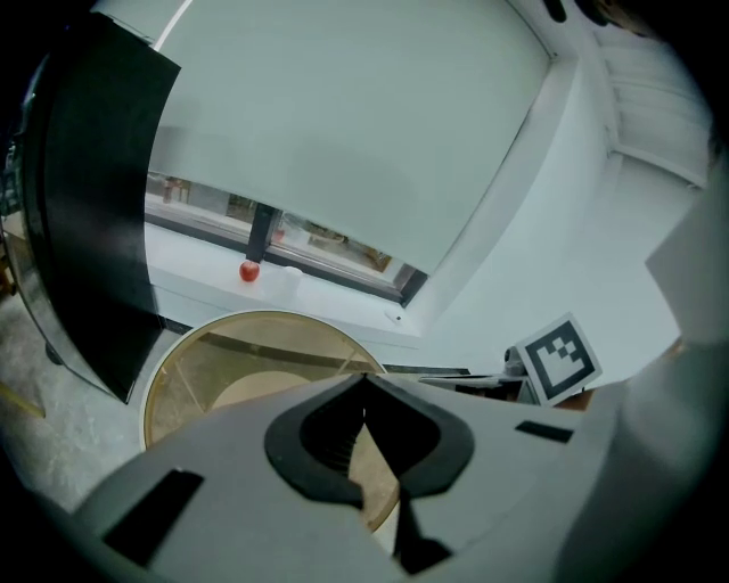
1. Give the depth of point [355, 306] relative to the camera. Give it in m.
Around 0.855 meters
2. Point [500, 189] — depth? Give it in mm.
Around 658 millimeters
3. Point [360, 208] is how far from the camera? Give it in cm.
Around 65.9 centimeters
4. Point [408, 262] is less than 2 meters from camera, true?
Yes
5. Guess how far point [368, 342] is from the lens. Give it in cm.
Around 85.0 centimeters
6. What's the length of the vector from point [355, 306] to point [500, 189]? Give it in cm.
Around 95.9 centimeters
